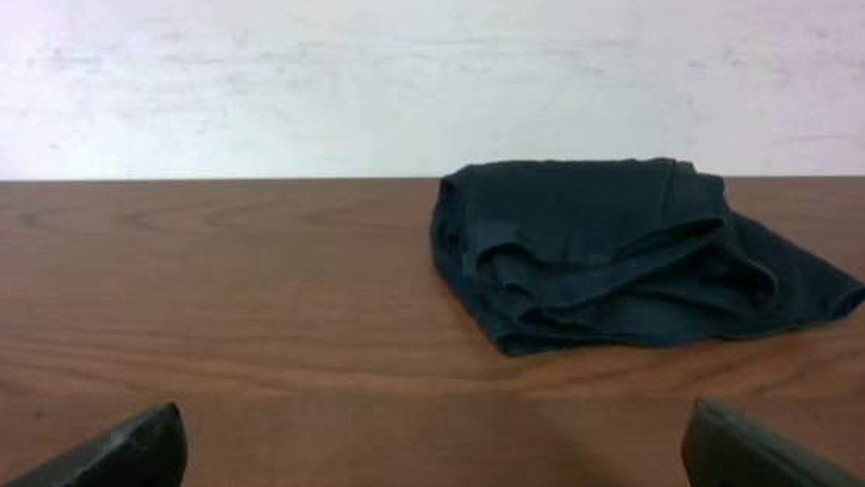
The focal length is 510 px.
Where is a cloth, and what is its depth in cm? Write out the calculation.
Pixel: (597, 252)
Edge pixels: (435, 263), (786, 241)
Size in the image = √((786 - 435)² + (263 - 241)²) = 352 px
True size ≈ 28.6 cm
Depth = focal length × true size / size in the image = 510 × 28.6 / 352 = 41.4 cm
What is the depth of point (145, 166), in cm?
61.4
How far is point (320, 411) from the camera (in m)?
0.310
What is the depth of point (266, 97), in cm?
56.9
